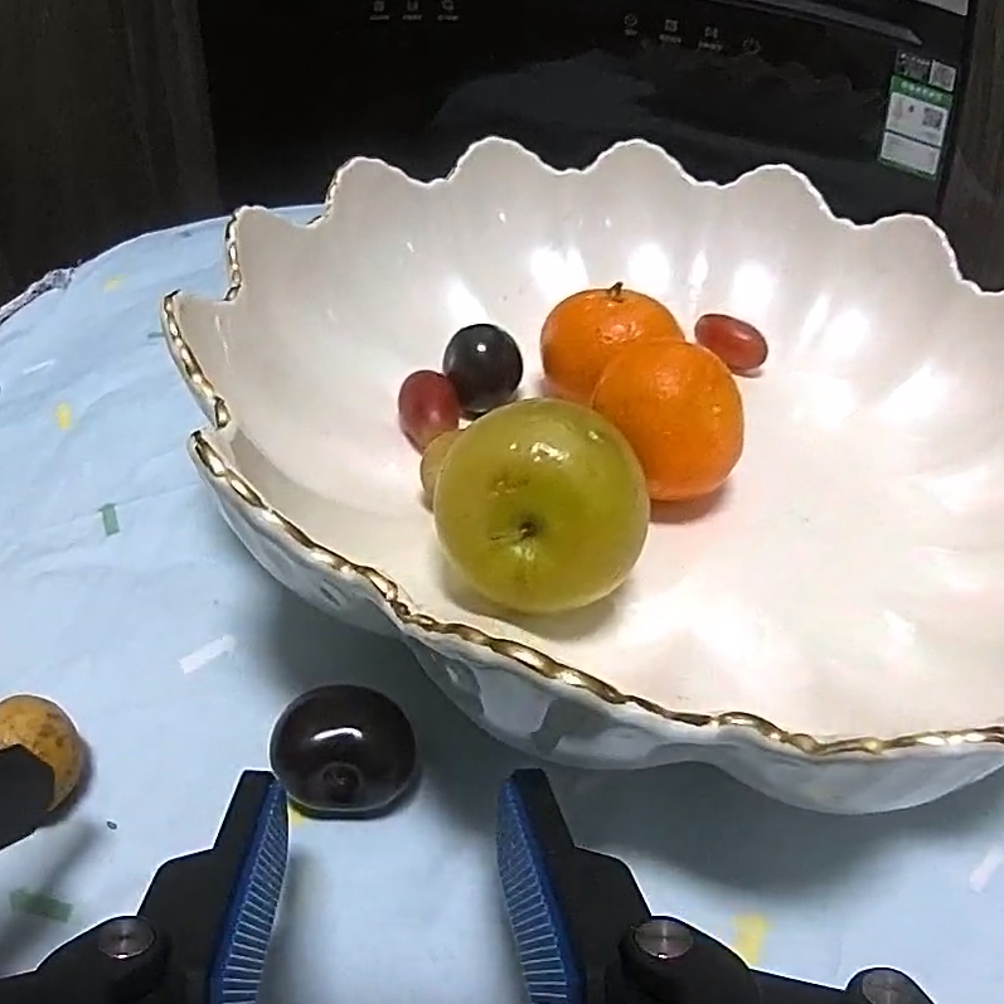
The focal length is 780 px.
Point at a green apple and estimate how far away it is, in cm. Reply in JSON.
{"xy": [539, 503], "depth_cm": 15.4}
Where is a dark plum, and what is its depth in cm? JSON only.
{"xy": [342, 752], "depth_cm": 14.4}
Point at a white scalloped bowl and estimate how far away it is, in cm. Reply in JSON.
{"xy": [945, 496], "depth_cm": 20.0}
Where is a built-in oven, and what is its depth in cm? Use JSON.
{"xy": [570, 53], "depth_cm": 43.4}
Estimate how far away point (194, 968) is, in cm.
7.5
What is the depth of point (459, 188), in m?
0.27
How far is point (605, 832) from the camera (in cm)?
14.6
